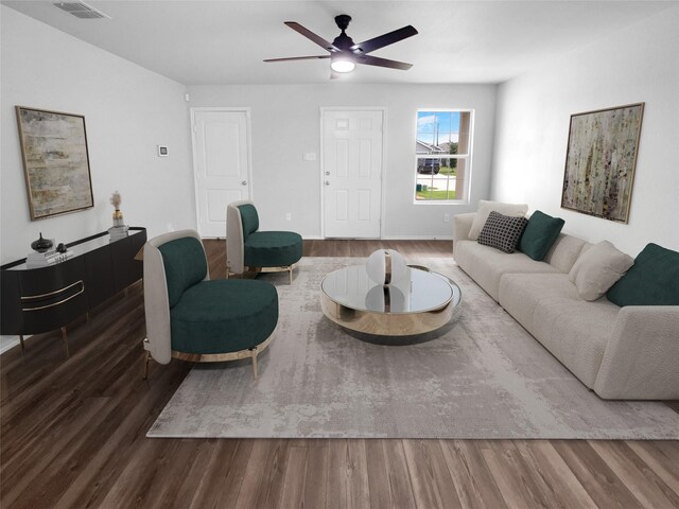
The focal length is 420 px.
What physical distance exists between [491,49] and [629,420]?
364 cm

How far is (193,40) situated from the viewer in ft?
13.3

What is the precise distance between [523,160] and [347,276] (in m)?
3.32

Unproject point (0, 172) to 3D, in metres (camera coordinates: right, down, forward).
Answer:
(-2.52, -0.61, 3.13)

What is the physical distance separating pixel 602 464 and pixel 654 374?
74cm

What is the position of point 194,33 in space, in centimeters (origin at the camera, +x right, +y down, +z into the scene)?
(-131, -200, 381)

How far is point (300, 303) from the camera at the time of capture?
4152 mm

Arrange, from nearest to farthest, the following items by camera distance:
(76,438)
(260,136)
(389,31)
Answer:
(76,438) → (389,31) → (260,136)

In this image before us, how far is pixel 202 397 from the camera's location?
8.42 feet

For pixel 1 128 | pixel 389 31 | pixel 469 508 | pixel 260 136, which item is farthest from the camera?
pixel 260 136

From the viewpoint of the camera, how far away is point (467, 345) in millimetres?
3268

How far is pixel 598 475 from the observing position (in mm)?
1956

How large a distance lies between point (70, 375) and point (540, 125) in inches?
213

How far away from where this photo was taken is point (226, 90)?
21.9ft

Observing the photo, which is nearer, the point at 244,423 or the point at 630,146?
the point at 244,423

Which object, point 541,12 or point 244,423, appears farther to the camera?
point 541,12

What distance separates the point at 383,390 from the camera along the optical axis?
2641 mm

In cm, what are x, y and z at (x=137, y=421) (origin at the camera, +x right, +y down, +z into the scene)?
(-112, 93, 234)

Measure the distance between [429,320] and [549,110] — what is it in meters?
3.39

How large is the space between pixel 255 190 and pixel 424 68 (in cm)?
327

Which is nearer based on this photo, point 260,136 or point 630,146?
point 630,146

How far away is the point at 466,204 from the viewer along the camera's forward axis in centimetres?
702

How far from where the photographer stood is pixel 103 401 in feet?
8.29
